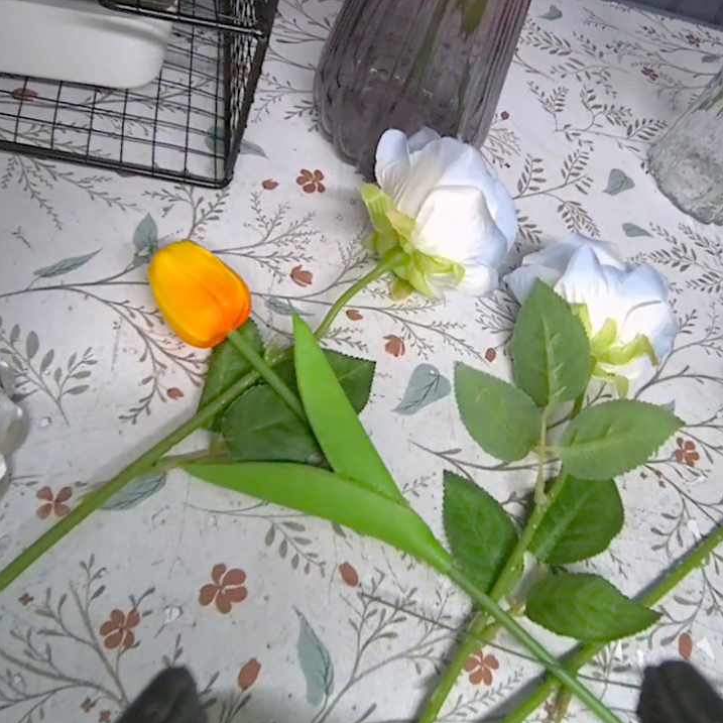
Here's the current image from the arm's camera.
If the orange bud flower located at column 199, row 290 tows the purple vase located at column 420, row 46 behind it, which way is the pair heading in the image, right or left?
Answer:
left
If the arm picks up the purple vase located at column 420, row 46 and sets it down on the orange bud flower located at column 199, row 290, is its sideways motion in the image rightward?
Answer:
no
